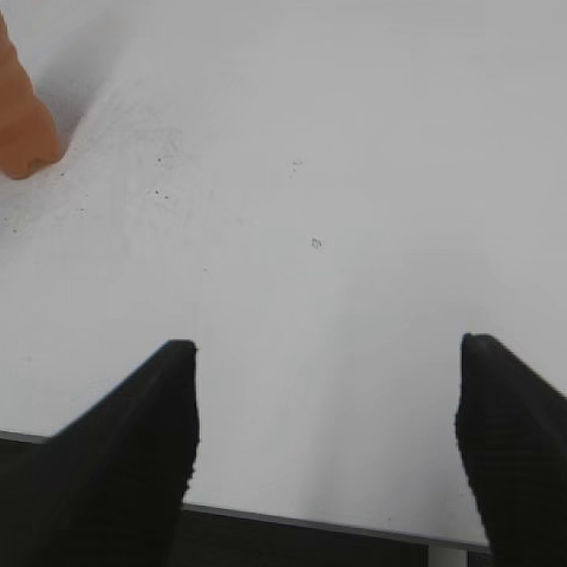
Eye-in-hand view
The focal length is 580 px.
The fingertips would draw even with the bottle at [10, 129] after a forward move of 33.2 cm.
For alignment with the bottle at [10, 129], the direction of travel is left.
